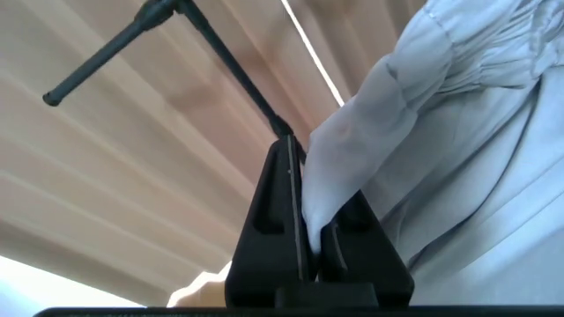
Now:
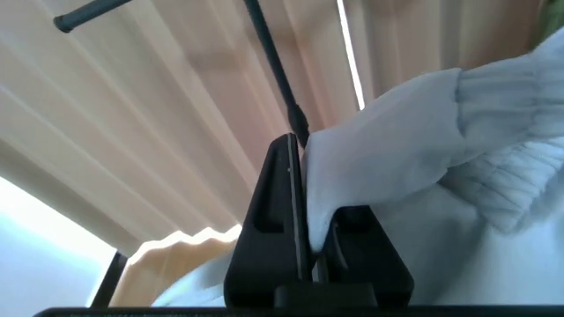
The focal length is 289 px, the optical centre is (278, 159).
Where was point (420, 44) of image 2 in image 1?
[376, 33]
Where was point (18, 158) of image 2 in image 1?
[32, 240]
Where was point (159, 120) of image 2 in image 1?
[156, 166]
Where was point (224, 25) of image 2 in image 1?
[194, 64]
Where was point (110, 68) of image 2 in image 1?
[100, 130]
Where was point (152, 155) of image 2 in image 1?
[158, 202]
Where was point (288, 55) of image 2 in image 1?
[259, 74]
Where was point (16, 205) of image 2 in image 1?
[39, 286]
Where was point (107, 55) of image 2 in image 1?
[94, 118]
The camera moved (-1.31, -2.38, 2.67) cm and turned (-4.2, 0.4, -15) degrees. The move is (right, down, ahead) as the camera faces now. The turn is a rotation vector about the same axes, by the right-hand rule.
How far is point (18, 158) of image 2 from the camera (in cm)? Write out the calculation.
In image 1: (32, 240)
Lens distortion: small
Without the rotation = (32, 240) rotated by (4.2, -0.4, 15) degrees = (21, 152)
Parallax in y = 152 - 158 = -6 px, too small to triangulate
Depth by eye ≈ 109.4 cm
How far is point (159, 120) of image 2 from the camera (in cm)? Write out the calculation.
In image 1: (156, 166)
Lens distortion: small
Without the rotation = (156, 166) rotated by (4.2, -0.4, 15) degrees = (158, 113)
Parallax in y = 113 - 120 = -7 px, too small to triangulate
Depth by eye ≈ 90.4 cm
